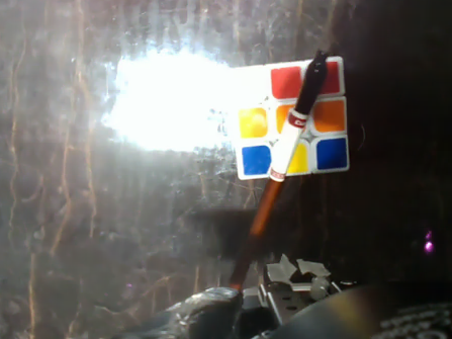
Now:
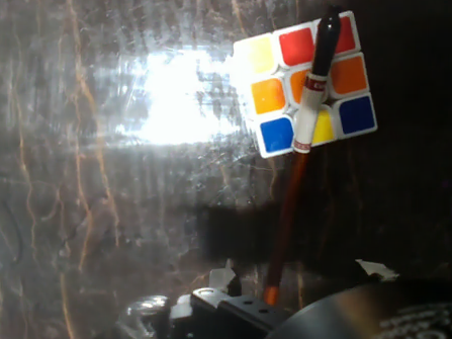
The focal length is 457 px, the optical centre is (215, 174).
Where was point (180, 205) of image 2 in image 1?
[157, 208]
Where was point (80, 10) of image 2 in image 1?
[87, 10]
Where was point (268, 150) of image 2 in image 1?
[245, 173]
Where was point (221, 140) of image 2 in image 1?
[206, 153]
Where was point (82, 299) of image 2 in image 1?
[49, 281]
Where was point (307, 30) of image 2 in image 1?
[298, 69]
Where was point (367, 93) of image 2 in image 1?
[344, 135]
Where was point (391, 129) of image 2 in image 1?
[365, 167]
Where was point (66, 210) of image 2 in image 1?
[47, 196]
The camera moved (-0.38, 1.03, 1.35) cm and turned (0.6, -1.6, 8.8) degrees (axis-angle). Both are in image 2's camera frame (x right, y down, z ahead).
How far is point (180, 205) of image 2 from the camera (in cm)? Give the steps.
Same point in image 1: (157, 208)
Lens distortion: small
With the camera's turn undone = (157, 208) rotated by (-0.6, 1.6, -8.8) degrees = (176, 220)
Disparity in y = 220 - 205 = 15 px
Pixels from centre = 220 - 174 = 46 px
Depth = (focal length · move down - pixels from centre · move ahead) / disparity = (457 · 1.03 - 46 · 1.35) / 15 = (470.71 - 62.1) / 15 = 408.61 / 15 = 27.2 cm
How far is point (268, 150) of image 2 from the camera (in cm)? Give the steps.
Same point in image 1: (245, 173)
Lens distortion: small
With the camera's turn undone = (245, 173) rotated by (-0.6, 1.6, -8.8) degrees = (258, 172)
Disparity in y = 172 - 150 = 22 px
Pixels from centre = 172 - 174 = -2 px
Depth = (focal length · move down - pixels from centre · move ahead) / disparity = (457 · 1.03 - (-2) · 1.35) / 22 = (470.71 - (-2.7)) / 22 = 473.41 / 22 = 21.5 cm
